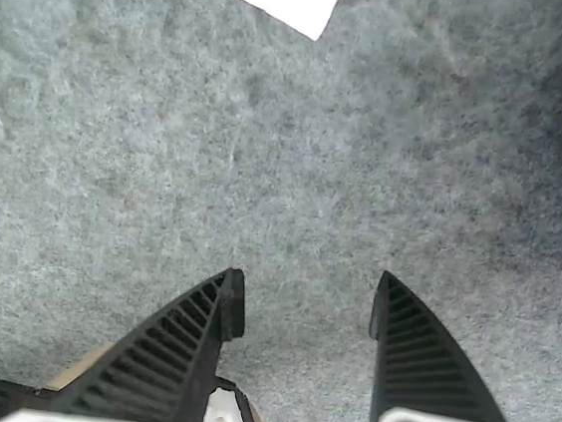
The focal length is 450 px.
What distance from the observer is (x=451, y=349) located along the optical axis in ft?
0.301

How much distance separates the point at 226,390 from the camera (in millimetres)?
247

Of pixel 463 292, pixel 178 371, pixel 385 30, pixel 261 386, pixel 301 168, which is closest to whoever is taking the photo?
pixel 178 371

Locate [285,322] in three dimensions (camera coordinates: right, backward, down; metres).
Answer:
(0.002, -0.228, 0.057)

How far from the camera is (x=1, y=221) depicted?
0.670 ft

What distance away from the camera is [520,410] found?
254 mm

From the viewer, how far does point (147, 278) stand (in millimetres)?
217

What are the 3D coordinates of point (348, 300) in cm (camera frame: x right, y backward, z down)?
(3.3, -22.1, 4.4)

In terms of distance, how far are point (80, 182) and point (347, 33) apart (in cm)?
12.6

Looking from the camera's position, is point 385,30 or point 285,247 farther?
point 285,247

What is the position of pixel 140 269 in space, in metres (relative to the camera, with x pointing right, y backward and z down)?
(-0.067, -0.215, 0.028)

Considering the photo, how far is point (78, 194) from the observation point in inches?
7.74

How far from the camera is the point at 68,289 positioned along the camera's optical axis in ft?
0.727

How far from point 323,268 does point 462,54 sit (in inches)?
4.21

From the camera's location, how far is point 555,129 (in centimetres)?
17.8

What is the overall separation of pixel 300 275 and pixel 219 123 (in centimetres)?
8.2

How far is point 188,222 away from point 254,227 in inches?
1.17

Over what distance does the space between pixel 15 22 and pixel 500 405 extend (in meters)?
0.297

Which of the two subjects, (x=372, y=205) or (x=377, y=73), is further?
(x=372, y=205)

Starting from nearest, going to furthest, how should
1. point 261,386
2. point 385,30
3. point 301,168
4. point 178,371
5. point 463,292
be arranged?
point 178,371, point 385,30, point 301,168, point 463,292, point 261,386

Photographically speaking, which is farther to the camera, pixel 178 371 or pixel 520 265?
pixel 520 265

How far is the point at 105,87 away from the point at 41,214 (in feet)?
0.228

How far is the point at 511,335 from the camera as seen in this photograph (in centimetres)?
22.9
